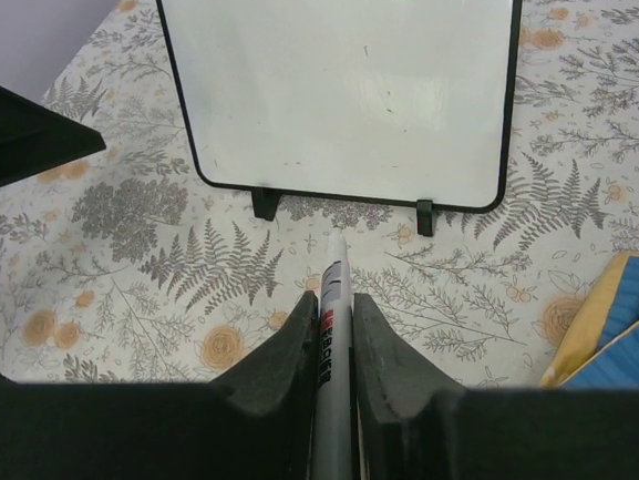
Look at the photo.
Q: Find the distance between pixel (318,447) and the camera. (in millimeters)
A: 90 mm
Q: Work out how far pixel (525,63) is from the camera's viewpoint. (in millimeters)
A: 472 mm
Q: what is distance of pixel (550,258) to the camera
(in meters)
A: 0.375 m
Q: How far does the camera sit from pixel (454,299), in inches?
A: 15.1 in
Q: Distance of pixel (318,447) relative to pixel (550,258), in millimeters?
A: 342 mm
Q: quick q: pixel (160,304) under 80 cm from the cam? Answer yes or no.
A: yes
